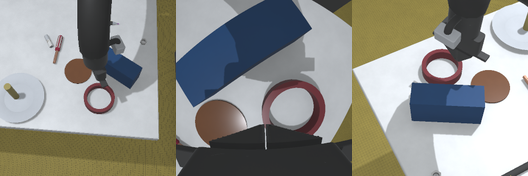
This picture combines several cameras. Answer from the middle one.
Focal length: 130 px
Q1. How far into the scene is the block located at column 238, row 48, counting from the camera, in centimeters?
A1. About 11.9cm.

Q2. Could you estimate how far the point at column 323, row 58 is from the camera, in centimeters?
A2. About 19.5cm.

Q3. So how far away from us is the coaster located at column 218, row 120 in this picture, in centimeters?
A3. About 19.9cm.

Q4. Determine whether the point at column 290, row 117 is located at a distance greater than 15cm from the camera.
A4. Yes.

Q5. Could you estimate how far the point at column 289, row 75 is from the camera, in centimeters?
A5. About 19.7cm.

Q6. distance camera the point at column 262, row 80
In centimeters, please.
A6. About 19.7cm.

